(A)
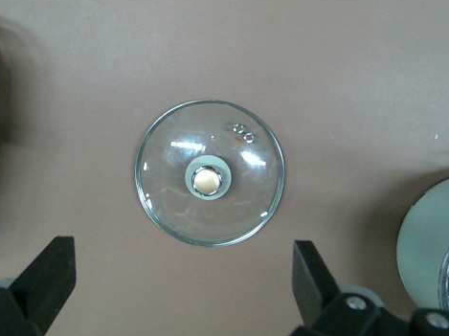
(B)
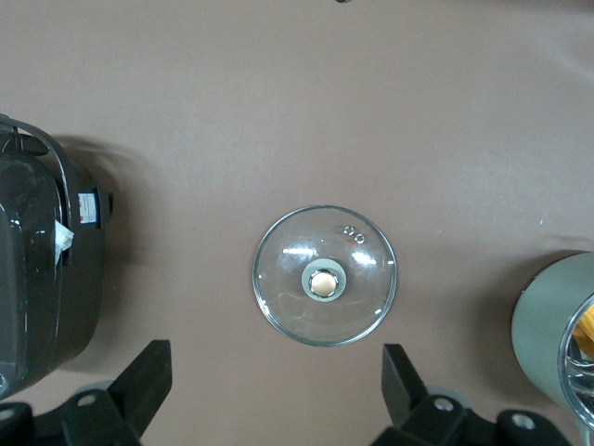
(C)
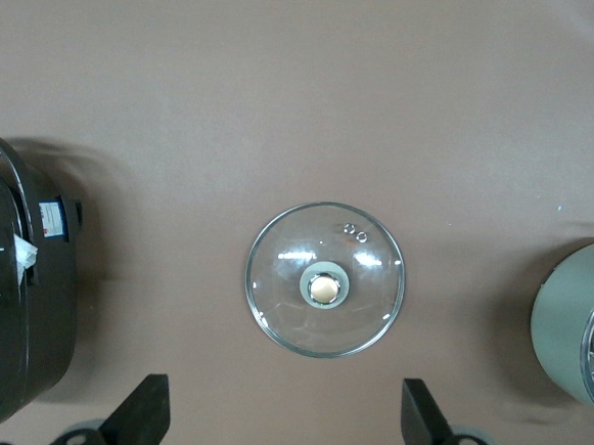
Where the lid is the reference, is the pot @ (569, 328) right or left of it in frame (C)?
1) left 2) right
2)
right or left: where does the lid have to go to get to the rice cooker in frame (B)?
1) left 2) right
1)
